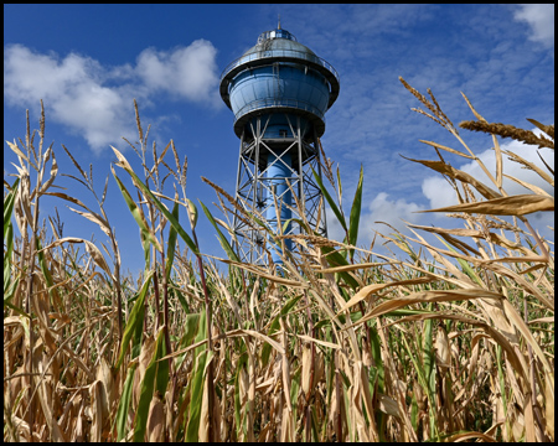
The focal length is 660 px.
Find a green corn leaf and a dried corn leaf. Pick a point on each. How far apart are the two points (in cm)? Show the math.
Green corn leaf: pixel (197, 382), depth ≈ 237.0 cm
Dried corn leaf: pixel (504, 206), depth ≈ 178.0 cm
Difference across the image ≈ 108.7 cm
Depth difference = 237.0 - 178.0 = 59.0 cm
Straight-line distance = √(difference across the image² + depth difference²) = √(108.7² + 59.0²) = 123.7 cm
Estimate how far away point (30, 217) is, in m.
2.63
